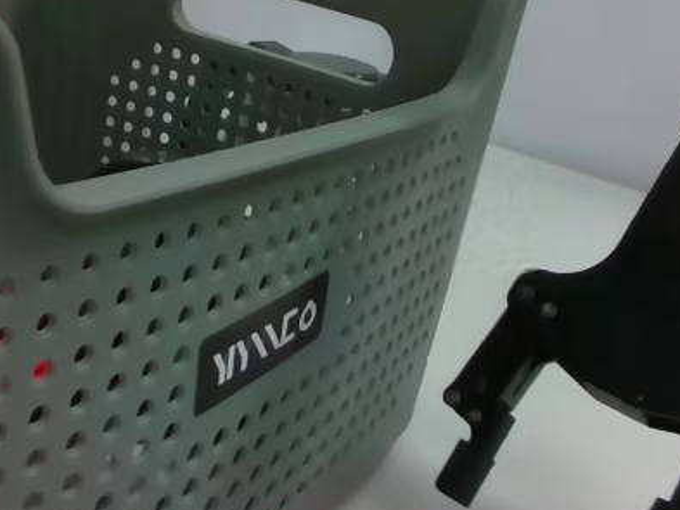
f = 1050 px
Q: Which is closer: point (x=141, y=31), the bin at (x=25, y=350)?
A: The bin at (x=25, y=350).
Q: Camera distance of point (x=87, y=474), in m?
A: 0.22 m.
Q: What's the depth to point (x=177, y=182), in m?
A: 0.20 m.
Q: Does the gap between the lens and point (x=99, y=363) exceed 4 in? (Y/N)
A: Y.
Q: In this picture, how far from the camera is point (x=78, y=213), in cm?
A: 18 cm.
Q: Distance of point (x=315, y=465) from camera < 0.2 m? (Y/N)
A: N.
